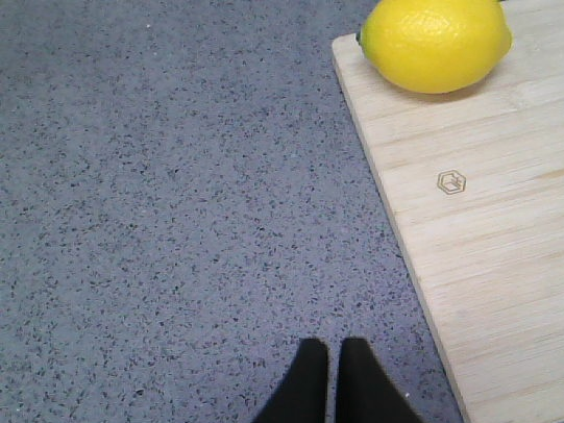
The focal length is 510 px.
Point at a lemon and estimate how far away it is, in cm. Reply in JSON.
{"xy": [430, 46], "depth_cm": 29.1}
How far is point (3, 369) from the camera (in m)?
0.281
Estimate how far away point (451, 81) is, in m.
0.305
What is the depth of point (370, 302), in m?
0.291
